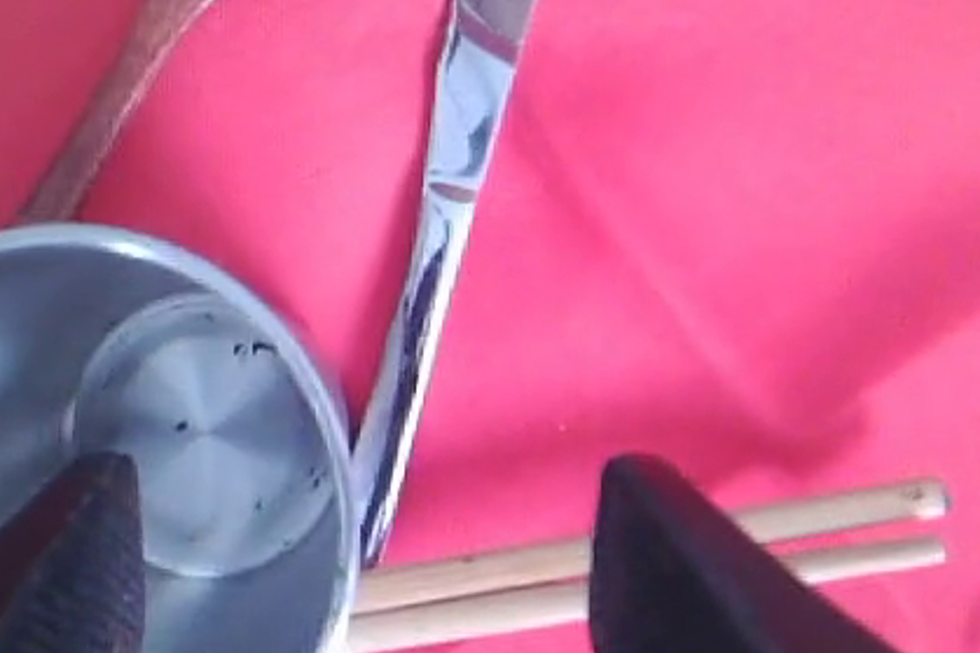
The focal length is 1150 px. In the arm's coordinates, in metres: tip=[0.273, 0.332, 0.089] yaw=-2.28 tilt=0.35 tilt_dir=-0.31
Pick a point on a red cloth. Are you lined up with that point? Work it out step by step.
Red cloth: pixel (796, 244)
Going straight down, the gripper lands at: (435, 377)
Error right in the picture ~ 0.066 m
Error up in the picture ~ 0.028 m
Picture right, in the arm's axes = (cos(yaw), sin(yaw)) = (cos(-2.28), sin(-2.28)) = (-0.651, -0.759)
Picture up, in the arm's axes = (-sin(yaw), cos(yaw)) = (0.759, -0.651)
Move = error right * picture right + error up * picture up = 0.066 * (-0.651, -0.759) + 0.028 * (0.759, -0.651) = (-0.022, -0.068) m
Target = tip + move = (0.273, 0.332) + (-0.022, -0.068) = (0.251, 0.264) m
Distance to move = sqrt((-0.022)**2 + (-0.068)**2) = 0.071 m
Lined up (within 0.02 m)? 0.071 >= 0.02, so no
